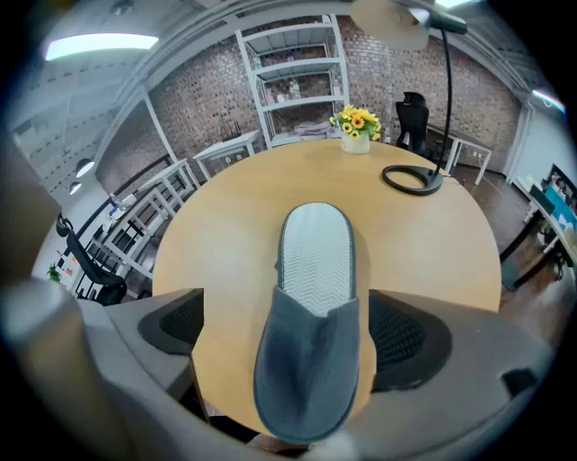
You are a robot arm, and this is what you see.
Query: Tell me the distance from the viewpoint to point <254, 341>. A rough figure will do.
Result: 14 cm.
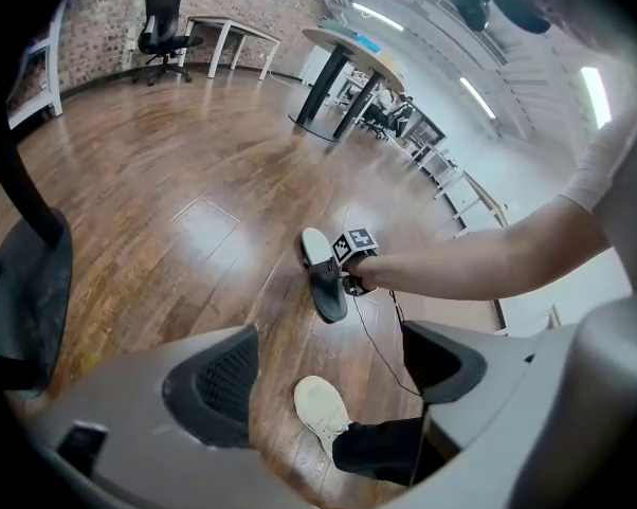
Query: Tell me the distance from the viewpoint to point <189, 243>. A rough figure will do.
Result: 37 cm.
